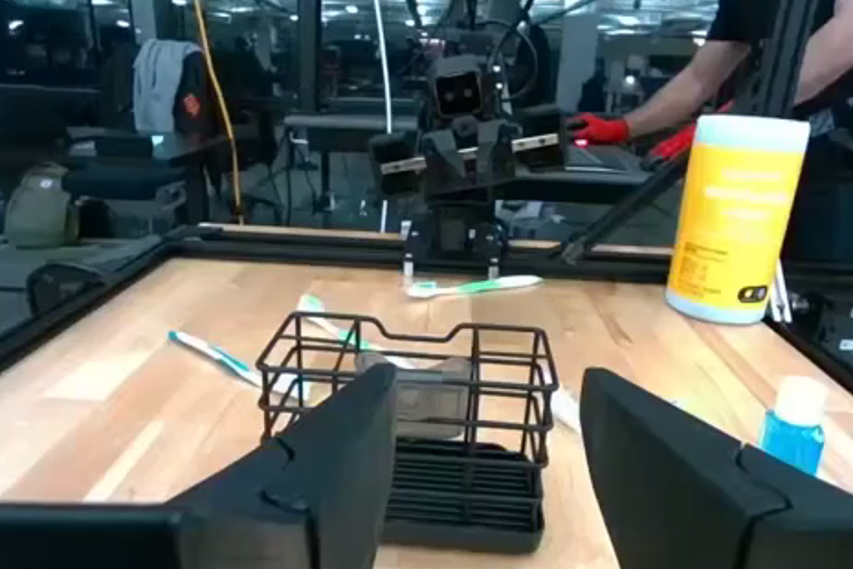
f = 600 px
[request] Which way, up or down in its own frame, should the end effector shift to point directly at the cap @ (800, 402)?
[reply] Shift down.
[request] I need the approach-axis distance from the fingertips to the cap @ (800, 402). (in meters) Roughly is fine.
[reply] Approximately 0.19m.
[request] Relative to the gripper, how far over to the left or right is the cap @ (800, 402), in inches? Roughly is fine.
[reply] Close to 8in right.
